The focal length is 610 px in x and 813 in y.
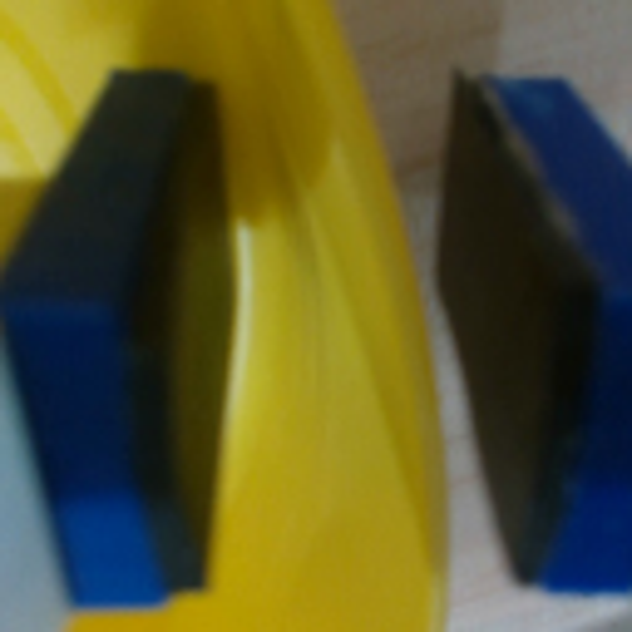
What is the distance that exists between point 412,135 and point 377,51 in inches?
0.42

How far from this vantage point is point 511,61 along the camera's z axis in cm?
8.5

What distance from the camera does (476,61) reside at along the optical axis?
84 millimetres

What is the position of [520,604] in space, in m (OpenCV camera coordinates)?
(0.044, 0.047, 0.132)

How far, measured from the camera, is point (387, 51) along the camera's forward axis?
83mm

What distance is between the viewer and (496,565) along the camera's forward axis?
12.7cm

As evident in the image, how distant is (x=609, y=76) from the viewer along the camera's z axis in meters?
0.09

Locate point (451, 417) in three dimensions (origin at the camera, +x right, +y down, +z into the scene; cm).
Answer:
(2.4, 1.4, 11.0)

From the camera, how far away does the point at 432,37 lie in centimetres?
8.3

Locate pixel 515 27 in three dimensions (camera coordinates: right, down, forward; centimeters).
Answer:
(2.7, -2.9, 8.3)

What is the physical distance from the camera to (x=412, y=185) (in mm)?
91

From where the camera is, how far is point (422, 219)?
0.307 ft

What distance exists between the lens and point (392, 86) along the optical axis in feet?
0.28
